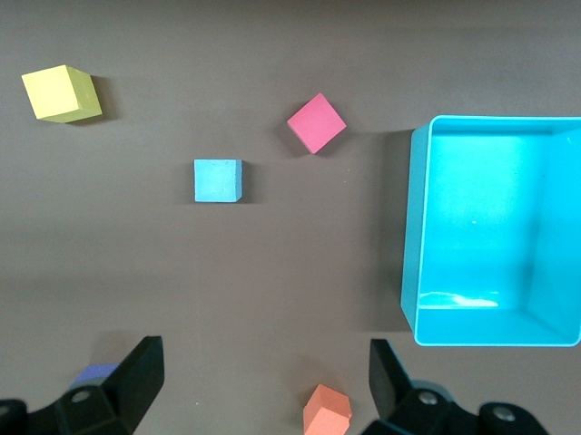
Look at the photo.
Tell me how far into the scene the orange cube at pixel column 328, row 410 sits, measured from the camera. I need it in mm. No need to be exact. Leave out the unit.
573
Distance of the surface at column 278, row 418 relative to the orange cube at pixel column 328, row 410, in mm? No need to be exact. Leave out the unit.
120
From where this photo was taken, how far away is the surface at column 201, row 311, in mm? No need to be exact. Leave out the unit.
603
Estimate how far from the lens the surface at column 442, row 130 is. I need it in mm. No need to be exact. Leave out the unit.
543
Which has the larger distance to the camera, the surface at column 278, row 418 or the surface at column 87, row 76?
surface at column 278, row 418
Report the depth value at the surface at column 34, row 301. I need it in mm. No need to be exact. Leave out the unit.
599
